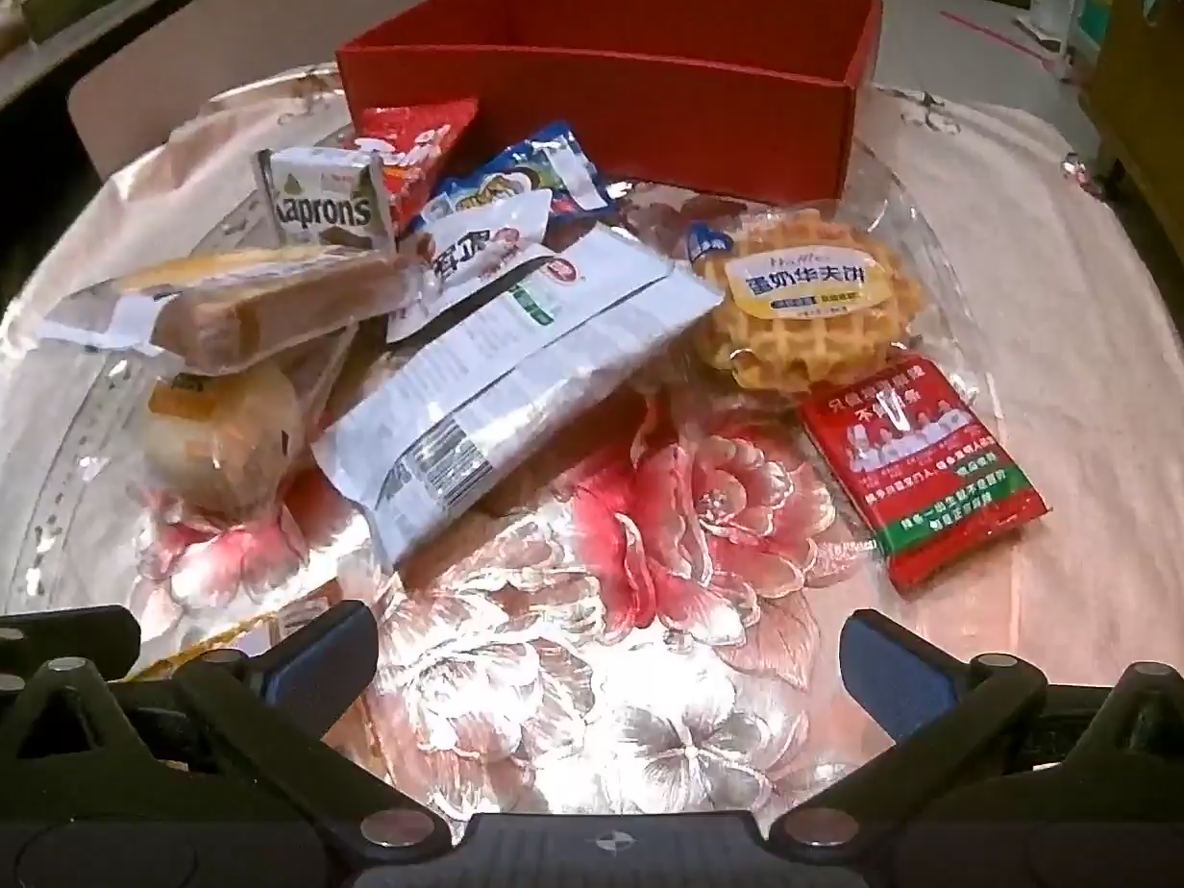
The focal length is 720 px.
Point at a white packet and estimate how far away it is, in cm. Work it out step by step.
Position in the image: (564, 334)
Edges: (355, 501), (657, 254)
Size in the image = sqrt((657 - 355)^2 + (501 - 254)^2) = 390 px
True size ≈ 13.4 cm
Depth = focal length * true size / size in the image = 720 * 13.4 / 390 = 24.7 cm
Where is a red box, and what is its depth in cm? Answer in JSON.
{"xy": [703, 83], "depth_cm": 28.3}
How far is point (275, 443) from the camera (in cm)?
22.5
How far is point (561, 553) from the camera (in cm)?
22.2
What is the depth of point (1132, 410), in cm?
23.8
